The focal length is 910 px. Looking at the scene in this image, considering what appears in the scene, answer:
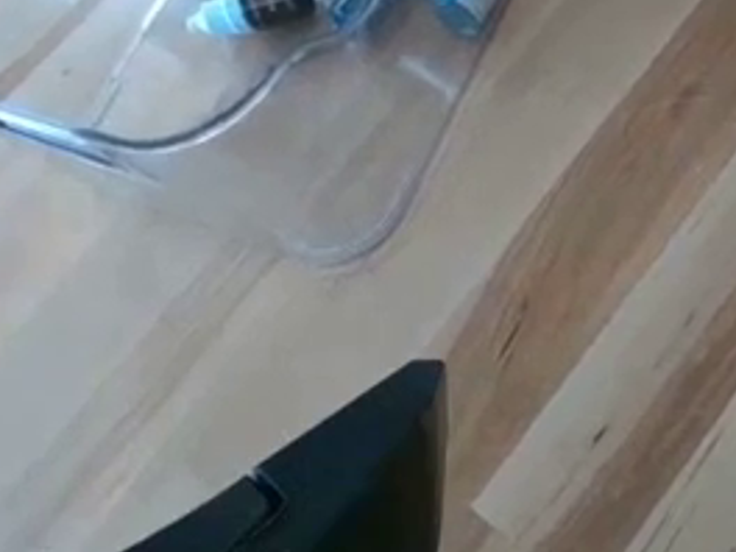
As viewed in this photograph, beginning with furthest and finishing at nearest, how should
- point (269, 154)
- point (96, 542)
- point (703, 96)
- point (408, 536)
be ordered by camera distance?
point (269, 154), point (96, 542), point (703, 96), point (408, 536)

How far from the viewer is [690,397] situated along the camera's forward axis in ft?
0.852

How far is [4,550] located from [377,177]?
0.176 metres

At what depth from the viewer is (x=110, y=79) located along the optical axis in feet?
1.296

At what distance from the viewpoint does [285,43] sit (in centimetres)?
36.9

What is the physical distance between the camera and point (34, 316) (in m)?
0.363

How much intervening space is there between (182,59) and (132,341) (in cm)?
11.9

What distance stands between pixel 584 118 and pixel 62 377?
8.13 inches

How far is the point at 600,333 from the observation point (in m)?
0.277

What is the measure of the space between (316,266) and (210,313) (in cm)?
4.1

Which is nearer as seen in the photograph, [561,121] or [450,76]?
[561,121]

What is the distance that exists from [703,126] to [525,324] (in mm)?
90

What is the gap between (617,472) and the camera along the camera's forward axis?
260 millimetres

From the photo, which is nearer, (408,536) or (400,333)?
(408,536)

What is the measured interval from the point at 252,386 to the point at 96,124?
0.461 ft

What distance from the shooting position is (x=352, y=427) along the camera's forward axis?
87 mm

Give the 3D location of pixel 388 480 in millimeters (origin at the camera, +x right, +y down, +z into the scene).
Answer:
(2, 17, 79)

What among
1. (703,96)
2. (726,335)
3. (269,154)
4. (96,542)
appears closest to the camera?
(726,335)

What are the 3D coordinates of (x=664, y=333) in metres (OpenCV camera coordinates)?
(0.092, 0.018, 0.270)

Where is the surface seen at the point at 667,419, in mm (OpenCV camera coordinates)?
(90, 43, 260)

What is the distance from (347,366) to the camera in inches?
12.09

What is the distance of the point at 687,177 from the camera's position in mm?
285
